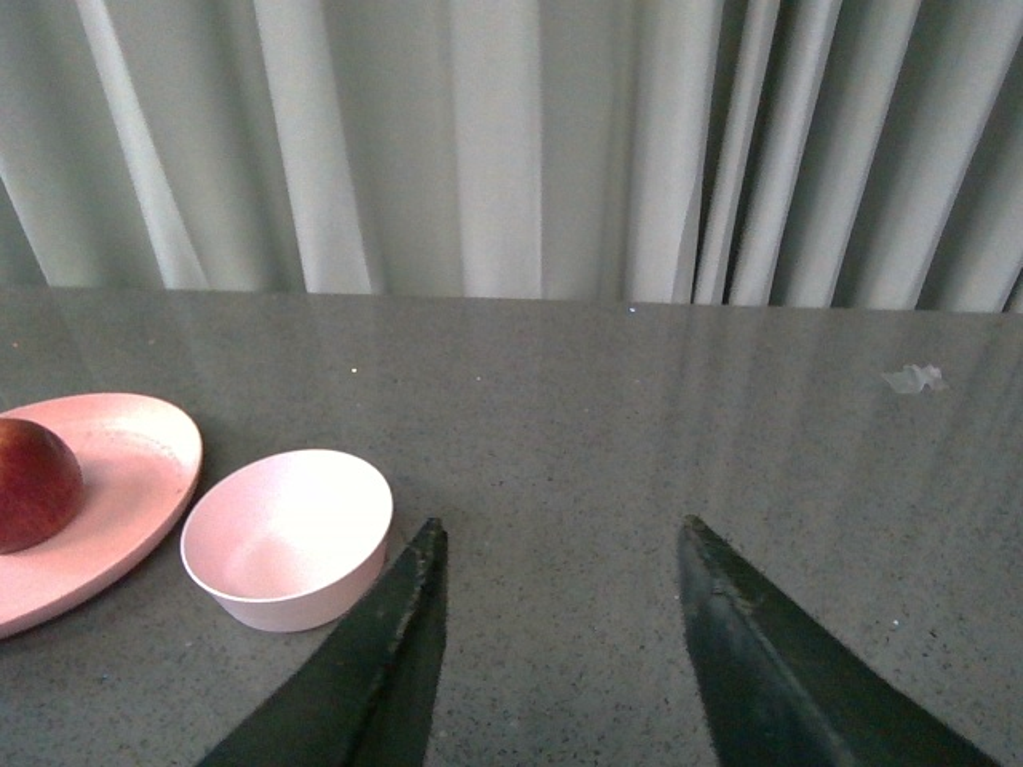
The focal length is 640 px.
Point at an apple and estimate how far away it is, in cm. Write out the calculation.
Pixel: (40, 472)
Edges: (42, 425), (42, 540)
Size in the image = 540 - 425 = 115 px
Real size ≈ 7.3 cm
Distance = focal length · real size / size in the image = 640 · 7.3 / 115 = 40.6 cm
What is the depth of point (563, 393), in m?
0.558
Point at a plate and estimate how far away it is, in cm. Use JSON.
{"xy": [136, 446], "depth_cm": 48.9}
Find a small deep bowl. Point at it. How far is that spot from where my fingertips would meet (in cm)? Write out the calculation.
Where the fingertips would meet: pixel (562, 534), depth ≈ 10.0 cm
Small deep bowl: pixel (285, 539), depth ≈ 41.0 cm
Forward = object depth - fingertip depth = 41.0 - 10.0 = 31.0 cm
Right of the fingertips ≈ -15.4 cm
Down from the fingertips ≈ 7.3 cm
Total distance = √(forward² + right² + down²) = √(31.0² + (-15.4)² + 7.3²) = 35.4 cm
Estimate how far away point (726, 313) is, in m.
0.697
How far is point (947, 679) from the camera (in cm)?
32.8
